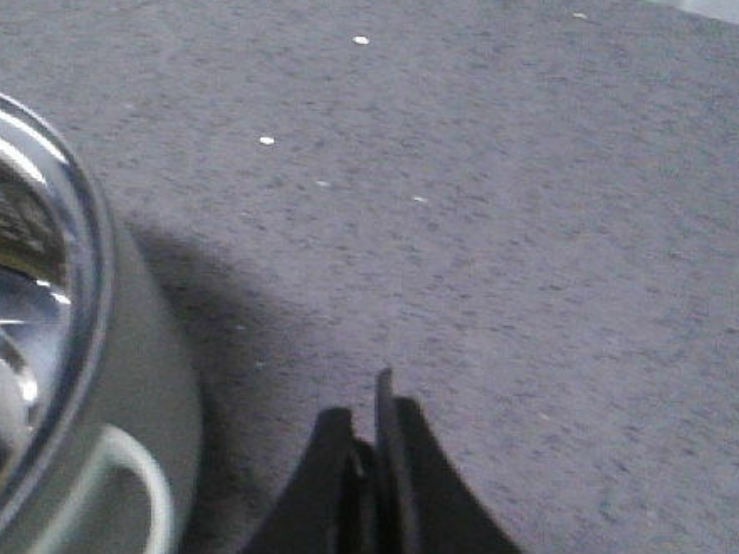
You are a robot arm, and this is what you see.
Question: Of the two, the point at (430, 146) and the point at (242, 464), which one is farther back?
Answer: the point at (430, 146)

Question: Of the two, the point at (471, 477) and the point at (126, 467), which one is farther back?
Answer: the point at (471, 477)

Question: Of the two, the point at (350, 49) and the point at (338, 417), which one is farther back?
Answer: the point at (350, 49)

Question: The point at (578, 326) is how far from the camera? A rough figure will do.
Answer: 38cm

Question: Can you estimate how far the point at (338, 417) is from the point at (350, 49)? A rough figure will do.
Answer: 42cm

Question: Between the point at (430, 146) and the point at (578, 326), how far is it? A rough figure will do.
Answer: 13cm

